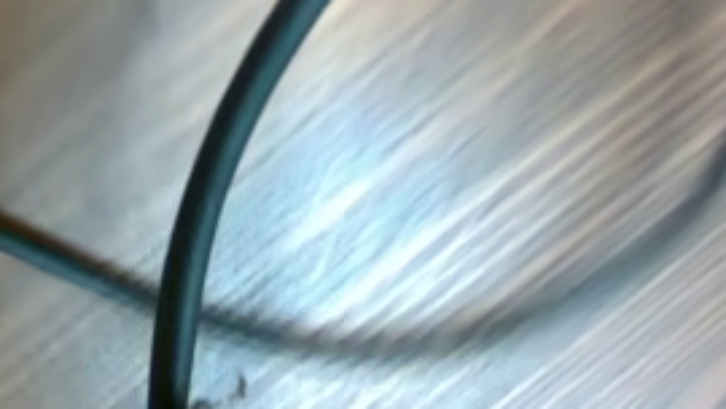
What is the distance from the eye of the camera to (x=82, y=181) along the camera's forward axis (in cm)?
12.7

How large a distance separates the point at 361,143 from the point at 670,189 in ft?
0.212

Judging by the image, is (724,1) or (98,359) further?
(724,1)

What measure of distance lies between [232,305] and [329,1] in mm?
54

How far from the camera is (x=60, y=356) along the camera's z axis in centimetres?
13.8

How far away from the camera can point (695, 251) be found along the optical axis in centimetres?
18.5

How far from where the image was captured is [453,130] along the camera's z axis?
15.0cm

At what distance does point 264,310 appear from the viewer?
5.91 inches

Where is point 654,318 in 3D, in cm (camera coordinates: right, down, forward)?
(5.6, 2.2, 18.9)

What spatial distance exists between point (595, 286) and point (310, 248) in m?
0.060

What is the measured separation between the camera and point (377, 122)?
0.144 m

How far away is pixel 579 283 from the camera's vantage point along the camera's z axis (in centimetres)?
17.7

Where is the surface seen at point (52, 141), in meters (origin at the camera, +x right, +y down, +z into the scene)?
(-0.045, -0.009, 0.123)

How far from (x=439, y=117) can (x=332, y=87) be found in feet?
0.066

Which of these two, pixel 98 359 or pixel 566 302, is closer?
pixel 98 359

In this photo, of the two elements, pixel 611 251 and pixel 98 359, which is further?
pixel 611 251

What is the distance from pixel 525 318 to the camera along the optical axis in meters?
0.175

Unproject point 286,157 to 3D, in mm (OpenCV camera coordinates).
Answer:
(-12, -7, 139)

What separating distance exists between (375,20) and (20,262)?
0.066 m

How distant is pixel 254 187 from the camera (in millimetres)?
139

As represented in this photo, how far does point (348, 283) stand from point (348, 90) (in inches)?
1.39
